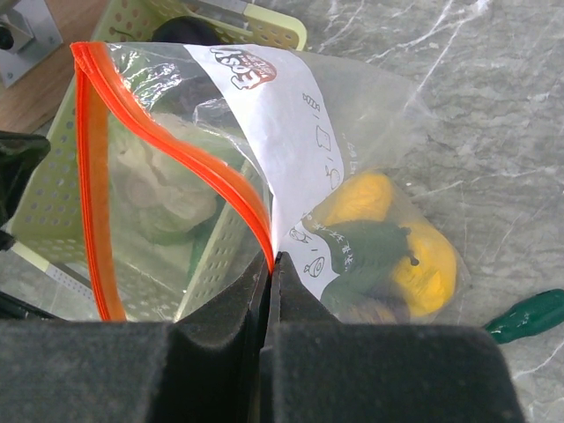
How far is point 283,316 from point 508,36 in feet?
1.253

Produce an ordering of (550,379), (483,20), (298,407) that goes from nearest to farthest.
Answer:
(298,407)
(550,379)
(483,20)

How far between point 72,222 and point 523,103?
0.480 meters

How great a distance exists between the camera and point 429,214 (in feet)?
1.145

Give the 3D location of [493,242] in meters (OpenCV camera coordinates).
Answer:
(0.186, 0.028, 0.332)

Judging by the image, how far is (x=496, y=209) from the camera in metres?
0.334

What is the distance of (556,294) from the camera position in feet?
0.982

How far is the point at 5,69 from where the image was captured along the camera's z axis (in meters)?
0.492

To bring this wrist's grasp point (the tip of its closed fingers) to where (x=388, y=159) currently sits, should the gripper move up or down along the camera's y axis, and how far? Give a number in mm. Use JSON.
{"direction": "up", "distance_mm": 67}

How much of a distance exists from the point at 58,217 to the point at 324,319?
1.406 feet

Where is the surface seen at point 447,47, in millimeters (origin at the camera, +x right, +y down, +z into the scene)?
(157, -157, 358)

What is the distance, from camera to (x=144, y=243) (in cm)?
38.9

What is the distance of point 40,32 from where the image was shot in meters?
0.480

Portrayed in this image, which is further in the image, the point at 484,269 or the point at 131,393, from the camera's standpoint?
the point at 484,269

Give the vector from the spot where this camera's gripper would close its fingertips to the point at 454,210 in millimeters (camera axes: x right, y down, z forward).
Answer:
(160, -19, 194)

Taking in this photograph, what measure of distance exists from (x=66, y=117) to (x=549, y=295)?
0.475 m

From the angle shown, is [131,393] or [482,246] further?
[482,246]

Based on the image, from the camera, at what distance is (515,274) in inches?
12.80

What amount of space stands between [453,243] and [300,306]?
0.967ft

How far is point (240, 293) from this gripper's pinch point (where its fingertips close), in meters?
0.052

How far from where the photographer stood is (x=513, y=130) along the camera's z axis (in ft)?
1.102

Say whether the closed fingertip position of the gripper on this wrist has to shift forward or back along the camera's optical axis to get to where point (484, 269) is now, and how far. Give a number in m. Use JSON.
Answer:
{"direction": "forward", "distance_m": 0.183}

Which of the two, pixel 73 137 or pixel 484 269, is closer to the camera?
pixel 484 269

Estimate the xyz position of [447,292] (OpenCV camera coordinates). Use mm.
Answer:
(141, 69, 323)

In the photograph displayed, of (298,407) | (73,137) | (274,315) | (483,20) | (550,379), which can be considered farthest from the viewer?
(73,137)

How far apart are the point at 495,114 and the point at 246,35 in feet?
0.795

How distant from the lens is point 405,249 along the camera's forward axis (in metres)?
0.328
